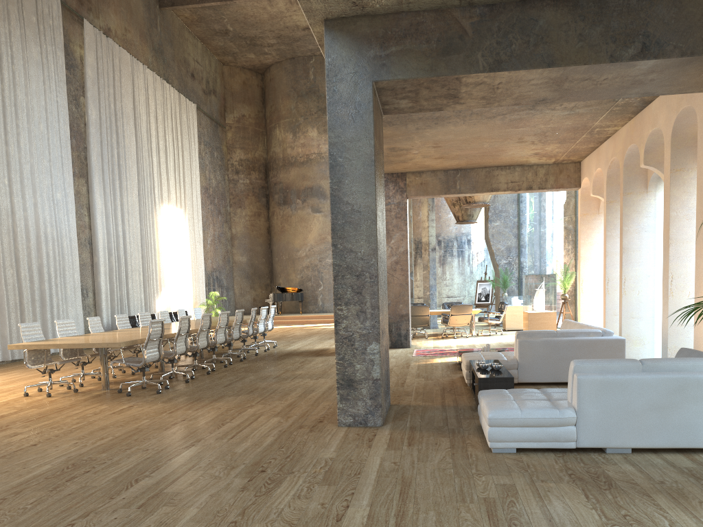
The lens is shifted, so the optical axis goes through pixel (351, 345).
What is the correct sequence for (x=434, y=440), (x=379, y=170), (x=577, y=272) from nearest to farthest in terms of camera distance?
(x=434, y=440) < (x=379, y=170) < (x=577, y=272)

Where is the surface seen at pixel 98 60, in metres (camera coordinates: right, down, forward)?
(-6.92, -7.78, 16.49)

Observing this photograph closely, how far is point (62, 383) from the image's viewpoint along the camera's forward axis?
28.3ft

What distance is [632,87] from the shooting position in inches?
237

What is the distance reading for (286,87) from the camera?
2677 cm

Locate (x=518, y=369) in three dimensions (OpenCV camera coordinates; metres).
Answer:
(2.21, 0.32, 7.97)

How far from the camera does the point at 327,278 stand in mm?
27160

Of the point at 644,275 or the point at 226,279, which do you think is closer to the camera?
the point at 644,275

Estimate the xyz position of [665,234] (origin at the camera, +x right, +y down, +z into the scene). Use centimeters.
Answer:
(425, -150, 816)

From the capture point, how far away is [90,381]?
9718 millimetres

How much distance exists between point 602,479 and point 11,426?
585 cm

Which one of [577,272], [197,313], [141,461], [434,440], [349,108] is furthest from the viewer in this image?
[577,272]

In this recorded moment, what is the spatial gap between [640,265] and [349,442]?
7.05 meters

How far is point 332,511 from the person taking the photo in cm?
367

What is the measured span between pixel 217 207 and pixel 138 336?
60.3 feet

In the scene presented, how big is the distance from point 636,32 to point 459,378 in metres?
4.87

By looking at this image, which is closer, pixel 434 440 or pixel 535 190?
pixel 434 440

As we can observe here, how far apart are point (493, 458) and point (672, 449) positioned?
1444 millimetres

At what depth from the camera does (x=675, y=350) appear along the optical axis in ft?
26.8

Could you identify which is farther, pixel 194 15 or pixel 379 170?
pixel 194 15

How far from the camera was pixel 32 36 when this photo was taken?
45.3ft

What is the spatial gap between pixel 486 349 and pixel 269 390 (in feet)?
12.0

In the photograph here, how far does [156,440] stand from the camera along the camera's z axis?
5.64 meters
